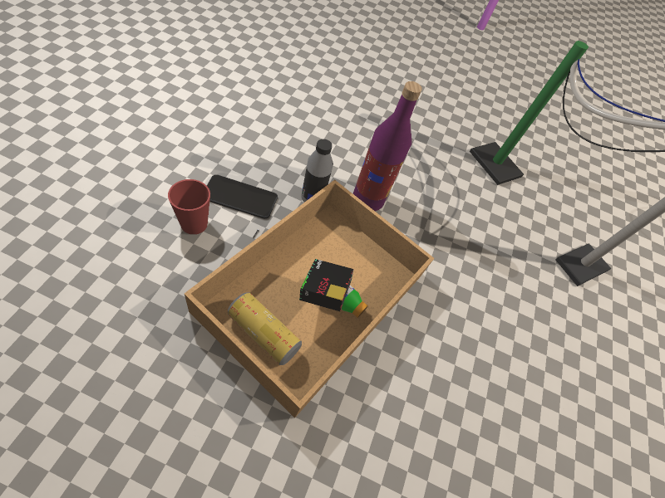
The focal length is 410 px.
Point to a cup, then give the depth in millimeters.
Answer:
(190, 199), 810 millimeters

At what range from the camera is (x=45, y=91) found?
0.948m

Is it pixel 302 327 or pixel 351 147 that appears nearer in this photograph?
pixel 302 327

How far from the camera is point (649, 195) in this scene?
1149 mm

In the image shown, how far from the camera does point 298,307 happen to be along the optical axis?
0.774m

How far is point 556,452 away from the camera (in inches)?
28.37

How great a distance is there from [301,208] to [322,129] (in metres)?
0.334

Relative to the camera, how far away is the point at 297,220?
0.830 m

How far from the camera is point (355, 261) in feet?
2.794

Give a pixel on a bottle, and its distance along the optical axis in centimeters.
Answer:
[387,151], 78.2 centimeters

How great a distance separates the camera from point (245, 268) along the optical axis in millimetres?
786

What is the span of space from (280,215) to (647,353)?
2.700 ft

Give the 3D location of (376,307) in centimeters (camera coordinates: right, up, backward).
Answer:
(8.5, -11.4, -80.4)

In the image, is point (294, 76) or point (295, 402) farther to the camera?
point (294, 76)

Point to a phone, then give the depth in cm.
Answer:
(241, 196), 88.1 cm

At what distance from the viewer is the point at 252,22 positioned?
1243mm

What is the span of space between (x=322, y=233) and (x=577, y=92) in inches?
23.48

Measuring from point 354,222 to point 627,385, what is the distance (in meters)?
0.630

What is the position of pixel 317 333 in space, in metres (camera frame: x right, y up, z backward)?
(-0.026, -0.153, -0.754)

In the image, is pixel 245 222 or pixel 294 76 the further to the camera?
pixel 294 76

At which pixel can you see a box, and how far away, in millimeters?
(326,285), 707 millimeters
